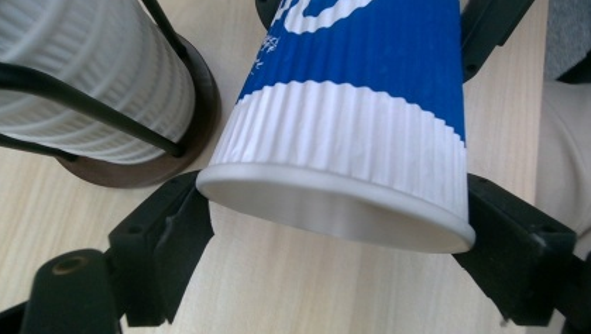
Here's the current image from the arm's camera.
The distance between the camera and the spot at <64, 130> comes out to 11.7 centimetres.
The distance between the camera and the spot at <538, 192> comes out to 27.2 centimetres.
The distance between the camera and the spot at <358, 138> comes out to 5.4 centimetres.
